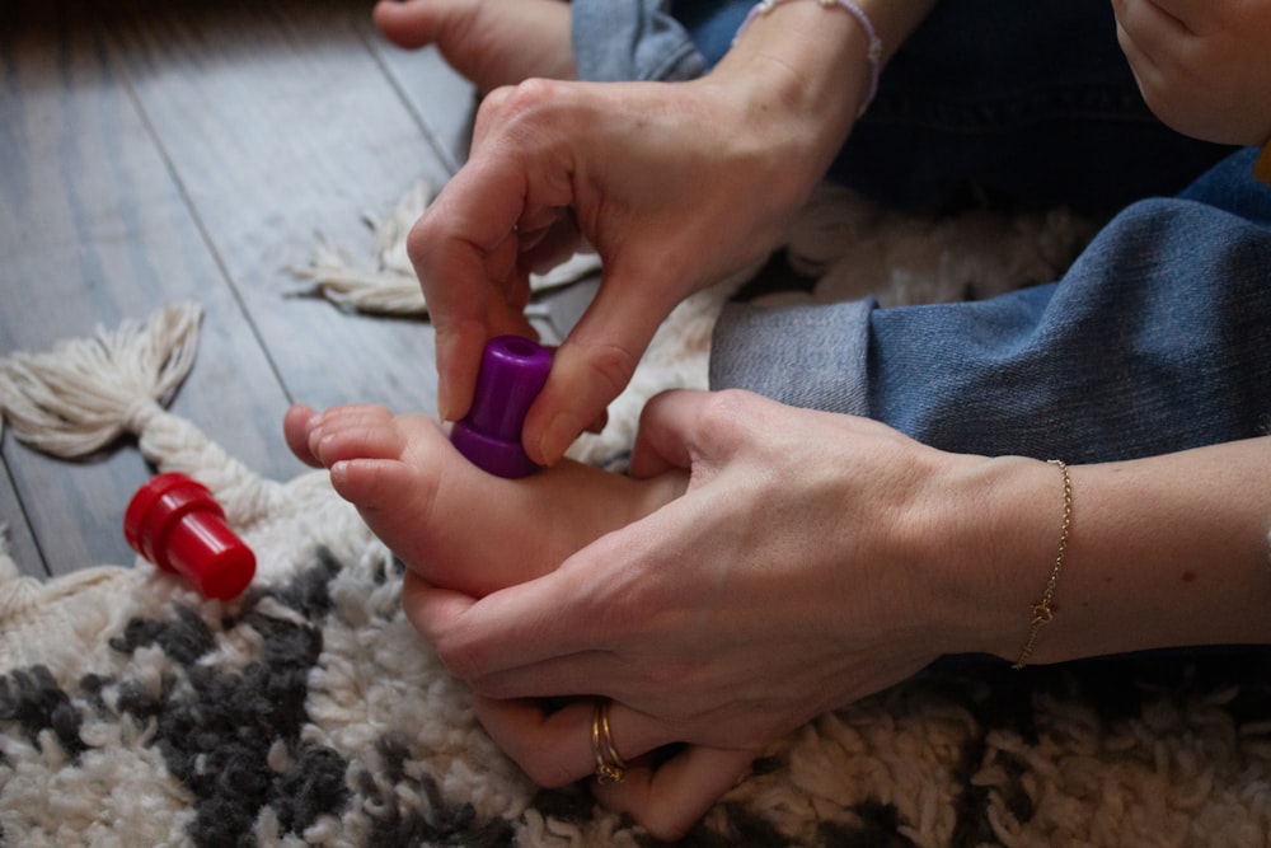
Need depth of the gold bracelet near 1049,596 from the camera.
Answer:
47.9 cm
